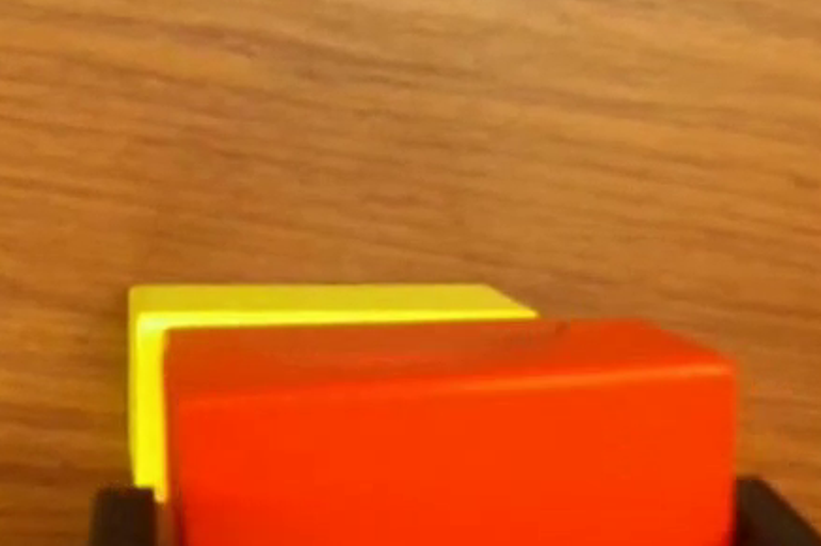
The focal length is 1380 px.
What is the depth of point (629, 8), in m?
0.23
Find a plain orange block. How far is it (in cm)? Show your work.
Position in the image: (447, 477)
Opposite edges: (173, 494), (732, 476)
Apparent span = √((732 - 173)² + (494 - 476)²) = 559 px
Actual span ≈ 6.1 cm
Distance from the camera = focal length · actual span / apparent span = 1380 · 6.1 / 559 = 15.1 cm
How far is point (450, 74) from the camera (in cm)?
23.4
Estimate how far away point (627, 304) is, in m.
0.25
